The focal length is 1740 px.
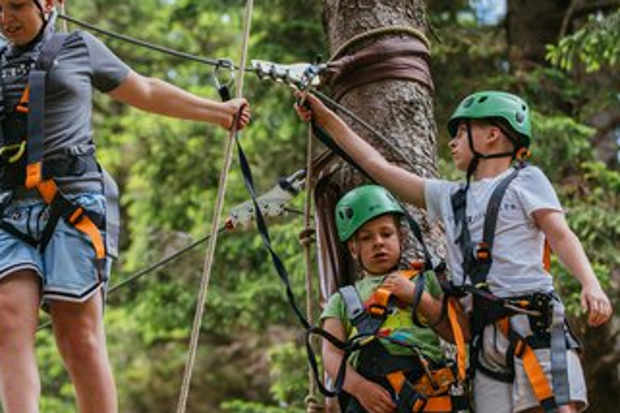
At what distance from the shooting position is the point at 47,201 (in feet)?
17.9

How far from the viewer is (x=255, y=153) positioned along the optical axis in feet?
42.3

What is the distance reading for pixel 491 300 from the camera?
18.3 feet

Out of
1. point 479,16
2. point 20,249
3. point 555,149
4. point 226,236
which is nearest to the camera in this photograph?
point 20,249

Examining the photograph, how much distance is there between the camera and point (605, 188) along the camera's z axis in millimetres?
10853

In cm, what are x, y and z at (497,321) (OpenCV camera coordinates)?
(59, 37, 555)

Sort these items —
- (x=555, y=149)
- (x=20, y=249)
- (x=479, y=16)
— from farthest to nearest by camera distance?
(x=479, y=16) → (x=555, y=149) → (x=20, y=249)

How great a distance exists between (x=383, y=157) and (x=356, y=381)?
99 centimetres

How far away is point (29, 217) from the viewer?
17.8 feet

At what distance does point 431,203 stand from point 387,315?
1.43 feet

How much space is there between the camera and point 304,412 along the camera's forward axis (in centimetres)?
1211

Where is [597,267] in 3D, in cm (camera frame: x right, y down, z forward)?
(164, 35, 999)

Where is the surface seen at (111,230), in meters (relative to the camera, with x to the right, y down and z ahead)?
(-0.64, 0.08, 5.60)

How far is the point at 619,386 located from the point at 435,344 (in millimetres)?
5830

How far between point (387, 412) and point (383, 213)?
0.69m

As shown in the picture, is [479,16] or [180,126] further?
[479,16]

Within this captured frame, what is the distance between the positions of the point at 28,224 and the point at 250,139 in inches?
294

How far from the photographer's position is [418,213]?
630 centimetres

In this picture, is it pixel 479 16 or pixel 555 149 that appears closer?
pixel 555 149

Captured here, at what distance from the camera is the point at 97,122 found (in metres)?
17.4

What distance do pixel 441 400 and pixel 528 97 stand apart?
657cm

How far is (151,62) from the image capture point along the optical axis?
15887mm

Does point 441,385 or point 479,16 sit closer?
point 441,385
